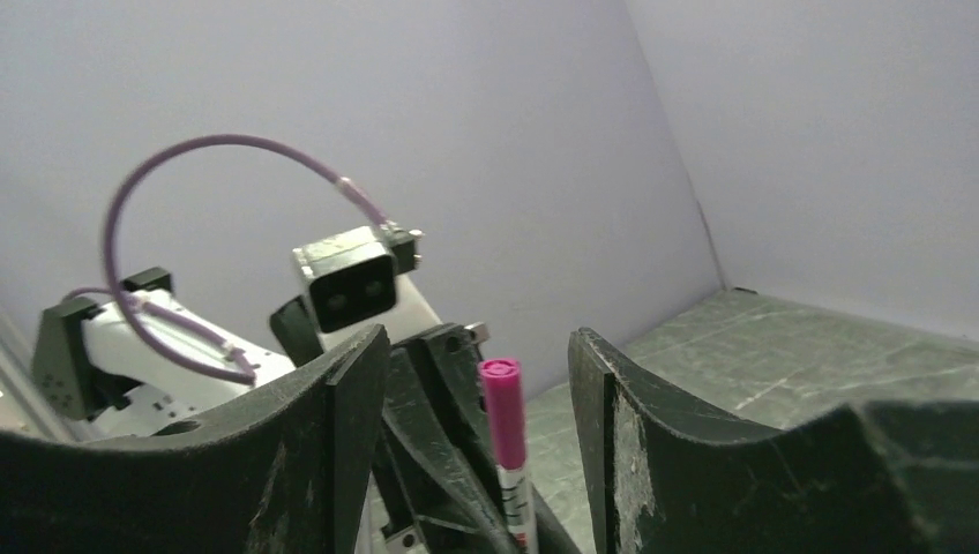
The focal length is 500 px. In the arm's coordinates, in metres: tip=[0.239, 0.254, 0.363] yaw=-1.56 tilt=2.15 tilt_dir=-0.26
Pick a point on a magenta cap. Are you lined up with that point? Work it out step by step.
Magenta cap: pixel (498, 369)
Spot straight below the gripper: (501, 387)
Gap right in the picture: about 0.002 m
Gap up in the picture: about -0.001 m
Picture right, in the arm's axes = (cos(yaw), sin(yaw)) = (cos(-1.56), sin(-1.56)) = (0.011, -1.000)
Picture up, in the arm's axes = (-sin(yaw), cos(yaw)) = (1.000, 0.011)
Move = gap right * picture right + gap up * picture up = 0.002 * (0.011, -1.000) + (-0.001) * (1.000, 0.011) = (-0.001, -0.002) m
Target = tip + move = (0.239, 0.254) + (-0.001, -0.002) = (0.238, 0.252) m
Distance to move = sqrt((-0.001)^2 + (-0.002)^2) = 0.002 m
Lined up (within 0.02 m)? 0.002 < 0.02, so yes
